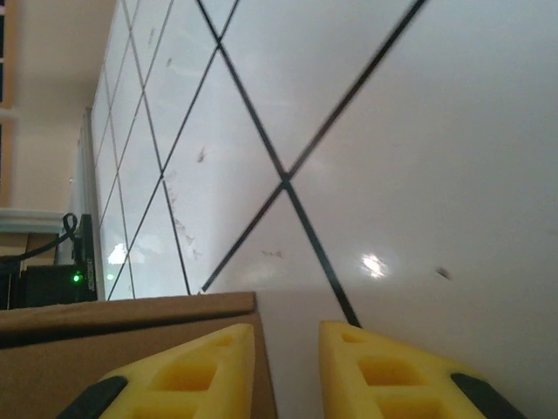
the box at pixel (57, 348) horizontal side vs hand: left
